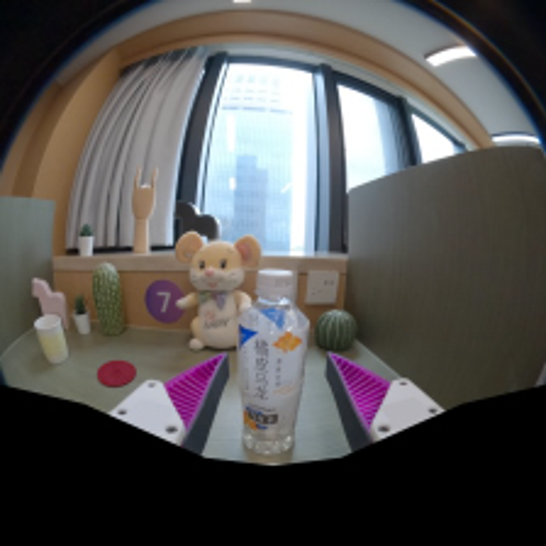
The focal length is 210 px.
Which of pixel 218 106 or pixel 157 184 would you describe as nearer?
pixel 157 184

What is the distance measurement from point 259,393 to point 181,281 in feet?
1.36

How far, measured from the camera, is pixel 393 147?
47.88 inches

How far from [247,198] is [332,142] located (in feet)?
1.98

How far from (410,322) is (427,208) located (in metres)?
0.20

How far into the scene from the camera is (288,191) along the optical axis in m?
1.18

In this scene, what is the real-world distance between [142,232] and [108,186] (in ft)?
1.36

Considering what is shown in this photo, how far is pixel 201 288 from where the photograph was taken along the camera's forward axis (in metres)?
0.43

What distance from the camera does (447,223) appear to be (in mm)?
228

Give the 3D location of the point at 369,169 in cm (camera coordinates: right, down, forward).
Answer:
(62.4, -67.1, 117.3)

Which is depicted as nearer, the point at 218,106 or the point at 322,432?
the point at 322,432

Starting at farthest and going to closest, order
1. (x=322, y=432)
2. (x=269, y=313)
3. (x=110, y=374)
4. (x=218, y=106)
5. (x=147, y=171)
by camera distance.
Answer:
(x=218, y=106) → (x=147, y=171) → (x=110, y=374) → (x=322, y=432) → (x=269, y=313)

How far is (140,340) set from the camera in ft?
1.42

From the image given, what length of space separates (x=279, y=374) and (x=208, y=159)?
3.838 feet

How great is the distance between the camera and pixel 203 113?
86.6 cm

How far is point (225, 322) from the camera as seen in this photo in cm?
43.3

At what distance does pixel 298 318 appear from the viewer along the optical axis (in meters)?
0.17

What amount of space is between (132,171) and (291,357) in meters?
0.94

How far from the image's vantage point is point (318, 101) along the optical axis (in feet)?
3.52

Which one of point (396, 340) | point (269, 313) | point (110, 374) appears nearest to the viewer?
point (269, 313)

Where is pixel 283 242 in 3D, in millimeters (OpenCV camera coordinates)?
(60, -171, 1221)

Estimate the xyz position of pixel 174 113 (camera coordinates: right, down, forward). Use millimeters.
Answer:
(-484, -775, 726)

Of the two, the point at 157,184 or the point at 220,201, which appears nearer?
the point at 157,184
